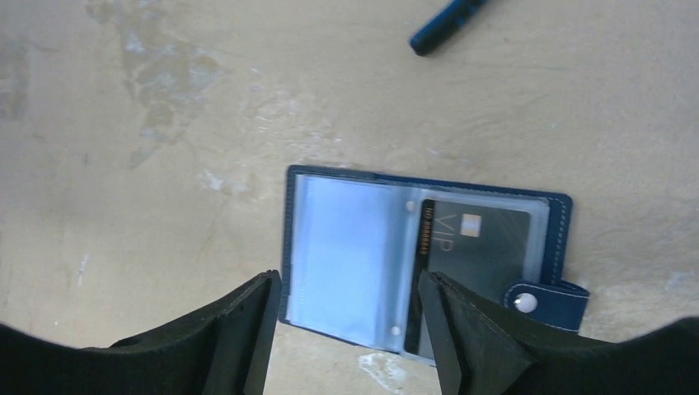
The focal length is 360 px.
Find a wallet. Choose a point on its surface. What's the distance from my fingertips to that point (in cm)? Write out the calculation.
Where the fingertips would meet: at (351, 265), depth: about 14.8 cm
Wallet: at (379, 226), depth: about 20.0 cm
Ahead = object depth - fingertip depth = 20.0 - 14.8 = 5.2 cm
Right of the fingertips: about 1.5 cm
Down from the fingertips: about -1.3 cm
Distance = sqrt(ahead^2 + right^2 + down^2) = sqrt(5.2^2 + 1.5^2 + (-1.3)^2) = 5.6 cm
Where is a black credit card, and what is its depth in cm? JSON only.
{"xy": [471, 236], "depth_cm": 18.2}
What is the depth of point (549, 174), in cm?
17.8
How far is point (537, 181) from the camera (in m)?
0.18
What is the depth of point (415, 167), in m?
0.20
